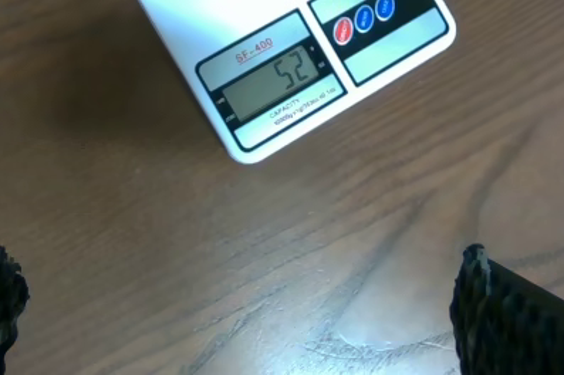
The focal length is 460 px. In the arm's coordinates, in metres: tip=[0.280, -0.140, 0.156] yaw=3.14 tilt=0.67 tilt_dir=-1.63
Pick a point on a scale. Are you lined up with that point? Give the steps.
Scale: at (267, 77)
Going straight down, the gripper lands at: (226, 243)
Offset right in the image ≈ 0.021 m
Offset up in the image ≈ 0.089 m
Image right, in the arm's axes = (cos(yaw), sin(yaw)) = (cos(3.14), sin(3.14)) = (-1.000, 0.002)
Image up, in the arm's axes = (-sin(yaw), cos(yaw)) = (-0.002, -1.000)
Move = offset right × image right + offset up × image up = 0.021 × (-1.000, 0.002) + 0.089 × (-0.002, -1.000) = (-0.021, -0.089) m
New position = tip + move = (0.280, -0.140) + (-0.021, -0.089) = (0.259, -0.229) m
Length of the move = √((-0.021)² + (-0.089)²) = 0.091 m
Lined up (within 0.02 m)? 0.091 ≥ 0.02, so no
